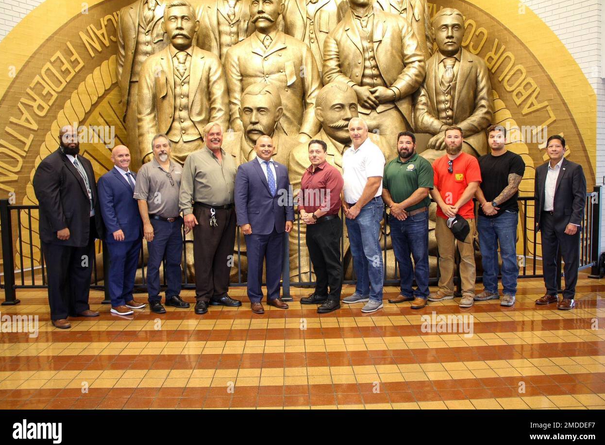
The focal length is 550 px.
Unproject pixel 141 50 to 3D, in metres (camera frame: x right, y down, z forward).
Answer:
(-2.64, -2.81, 8.94)

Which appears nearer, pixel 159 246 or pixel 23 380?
pixel 23 380

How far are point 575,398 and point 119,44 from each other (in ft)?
28.4

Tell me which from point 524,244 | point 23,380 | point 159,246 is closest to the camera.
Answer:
point 23,380

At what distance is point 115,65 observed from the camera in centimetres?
960

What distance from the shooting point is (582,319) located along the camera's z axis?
466 centimetres

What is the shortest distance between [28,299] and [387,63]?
554cm

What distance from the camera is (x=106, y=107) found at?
31.3 feet

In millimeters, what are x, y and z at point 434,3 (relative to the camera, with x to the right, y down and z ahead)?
(2333, -3866, 9616)

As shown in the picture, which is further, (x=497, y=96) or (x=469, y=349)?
(x=497, y=96)

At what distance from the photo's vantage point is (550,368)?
11.8 ft

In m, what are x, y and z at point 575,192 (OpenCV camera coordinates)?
(2.42, -0.27, 4.84)

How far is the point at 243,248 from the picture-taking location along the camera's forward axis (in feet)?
23.6

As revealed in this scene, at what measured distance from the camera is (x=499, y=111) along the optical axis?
8362 millimetres

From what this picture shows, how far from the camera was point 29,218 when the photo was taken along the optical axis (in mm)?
6051

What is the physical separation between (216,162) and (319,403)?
2.61 meters

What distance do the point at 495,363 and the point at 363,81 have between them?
5153 millimetres

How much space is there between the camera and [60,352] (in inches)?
160

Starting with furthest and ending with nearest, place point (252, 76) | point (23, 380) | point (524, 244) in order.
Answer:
1. point (252, 76)
2. point (524, 244)
3. point (23, 380)

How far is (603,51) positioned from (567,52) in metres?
0.46

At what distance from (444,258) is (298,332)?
5.52ft

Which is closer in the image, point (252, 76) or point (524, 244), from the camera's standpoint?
point (524, 244)

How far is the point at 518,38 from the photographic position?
7.87 meters
